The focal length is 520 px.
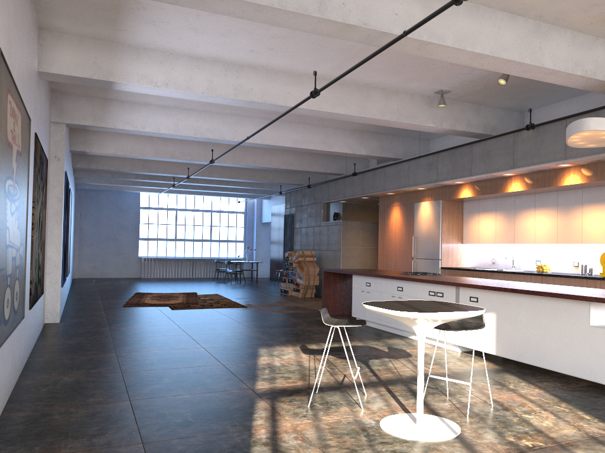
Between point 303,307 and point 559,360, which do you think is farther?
point 303,307

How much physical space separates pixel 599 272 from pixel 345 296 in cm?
481

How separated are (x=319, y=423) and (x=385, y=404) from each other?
0.79 m

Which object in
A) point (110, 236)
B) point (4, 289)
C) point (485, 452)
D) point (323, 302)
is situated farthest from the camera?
point (110, 236)

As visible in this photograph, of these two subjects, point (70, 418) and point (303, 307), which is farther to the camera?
point (303, 307)

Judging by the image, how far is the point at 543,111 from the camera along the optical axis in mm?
9238

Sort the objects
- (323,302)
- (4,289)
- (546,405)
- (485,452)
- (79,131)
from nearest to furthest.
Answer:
(485,452), (4,289), (546,405), (323,302), (79,131)

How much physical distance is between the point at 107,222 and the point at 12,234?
18052 millimetres

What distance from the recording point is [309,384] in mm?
5277

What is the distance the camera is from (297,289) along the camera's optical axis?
1474 cm

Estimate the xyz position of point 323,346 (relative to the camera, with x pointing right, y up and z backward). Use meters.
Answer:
(-0.02, -1.53, -7.36)

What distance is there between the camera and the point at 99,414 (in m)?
4.23

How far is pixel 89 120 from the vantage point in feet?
30.2

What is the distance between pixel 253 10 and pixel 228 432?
3529mm

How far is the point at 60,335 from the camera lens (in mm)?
7779

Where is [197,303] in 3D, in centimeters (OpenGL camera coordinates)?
(-299, -155, -1232)

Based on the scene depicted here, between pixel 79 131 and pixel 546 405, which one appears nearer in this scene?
pixel 546 405

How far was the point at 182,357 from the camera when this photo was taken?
6469mm

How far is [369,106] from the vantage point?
8.27 m

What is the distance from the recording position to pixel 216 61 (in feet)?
23.8

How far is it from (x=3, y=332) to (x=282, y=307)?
26.7 ft

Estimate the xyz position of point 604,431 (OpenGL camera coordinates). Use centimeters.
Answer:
(218, -151, -407)

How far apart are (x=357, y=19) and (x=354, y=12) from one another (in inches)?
2.4
